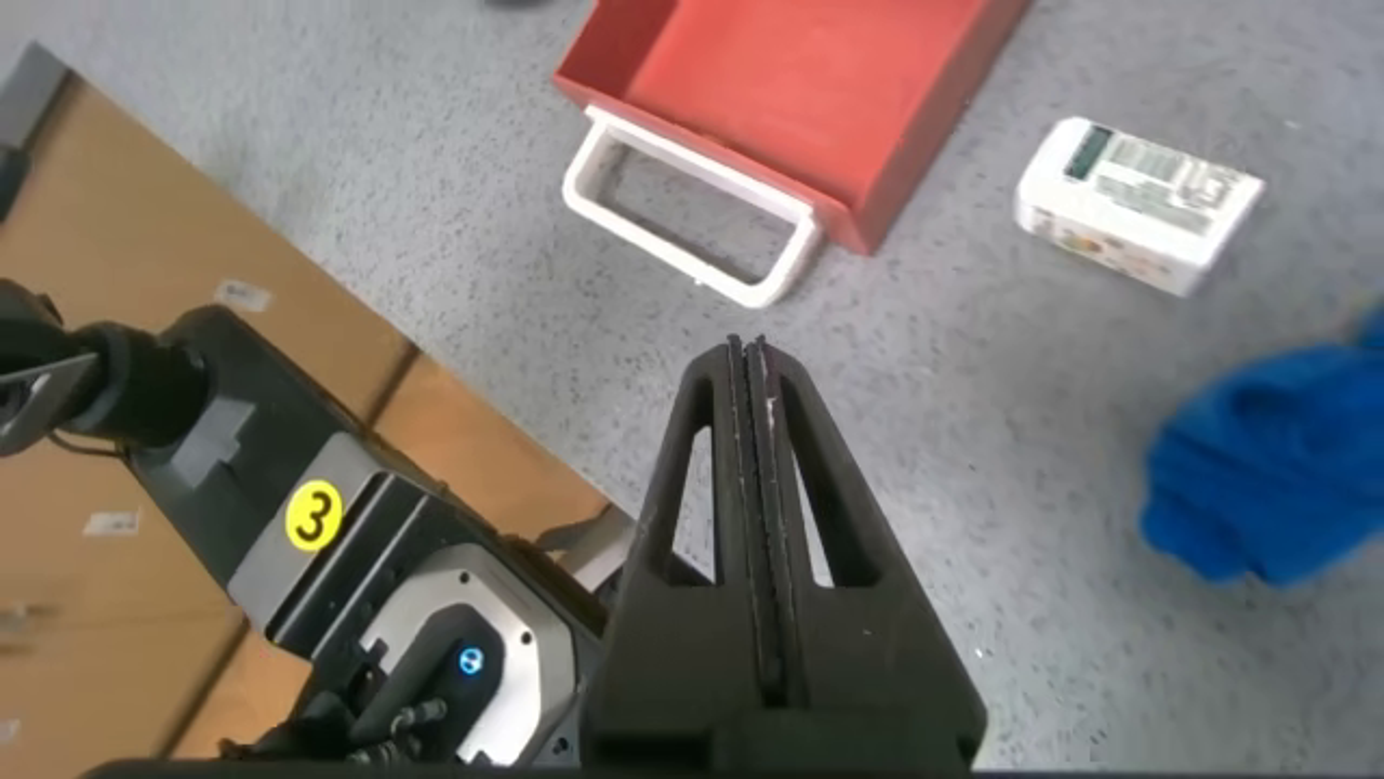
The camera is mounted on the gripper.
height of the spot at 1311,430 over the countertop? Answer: 0.054 metres.
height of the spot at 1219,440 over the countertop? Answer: 0.054 metres.
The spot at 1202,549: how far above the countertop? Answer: 0.041 metres.
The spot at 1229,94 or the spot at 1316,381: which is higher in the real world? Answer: The spot at 1316,381.
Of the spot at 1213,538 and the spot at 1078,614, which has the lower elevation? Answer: The spot at 1078,614.
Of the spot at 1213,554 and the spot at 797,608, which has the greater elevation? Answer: The spot at 797,608.
